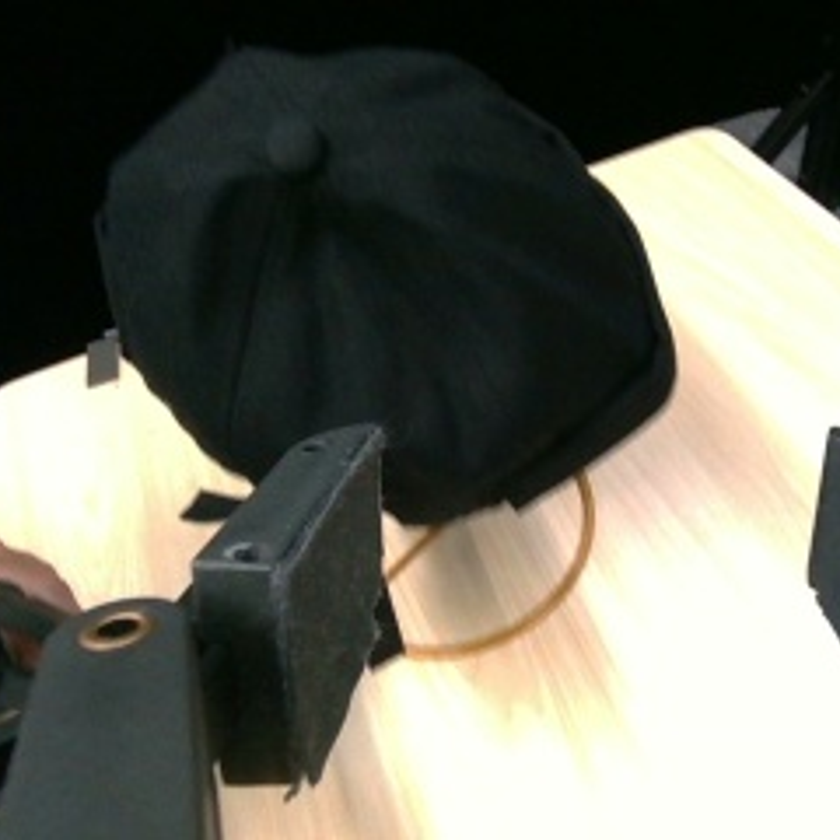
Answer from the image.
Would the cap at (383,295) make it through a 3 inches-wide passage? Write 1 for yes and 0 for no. 0
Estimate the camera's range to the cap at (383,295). 0.225 meters.
